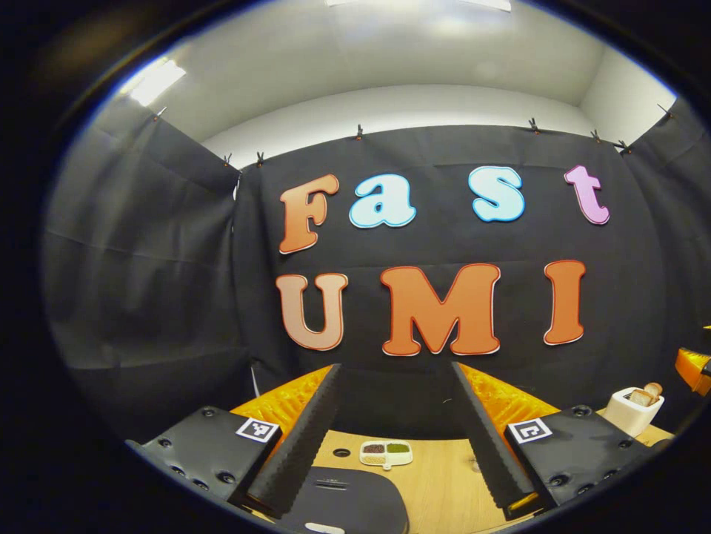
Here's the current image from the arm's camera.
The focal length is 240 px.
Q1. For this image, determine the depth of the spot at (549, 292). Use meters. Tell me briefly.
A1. The spot at (549, 292) is at a depth of 0.490m.

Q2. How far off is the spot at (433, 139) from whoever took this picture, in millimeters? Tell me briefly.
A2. The spot at (433, 139) is at a depth of 768mm.

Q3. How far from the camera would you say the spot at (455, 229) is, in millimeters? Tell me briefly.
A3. In this image, the depth of the spot at (455, 229) is roughly 658mm.

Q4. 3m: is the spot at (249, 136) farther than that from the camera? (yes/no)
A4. No

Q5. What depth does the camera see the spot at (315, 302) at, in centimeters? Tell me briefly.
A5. The spot at (315, 302) sits 85.5cm from the camera.

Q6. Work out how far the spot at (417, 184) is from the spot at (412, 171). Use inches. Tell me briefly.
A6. The straight-line distance between the spot at (417, 184) and the spot at (412, 171) is 2.7in.

